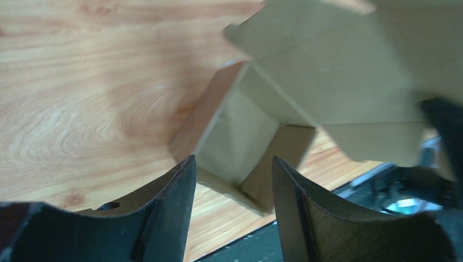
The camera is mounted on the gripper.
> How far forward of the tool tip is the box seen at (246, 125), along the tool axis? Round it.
4 inches
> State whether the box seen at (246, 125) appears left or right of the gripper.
right
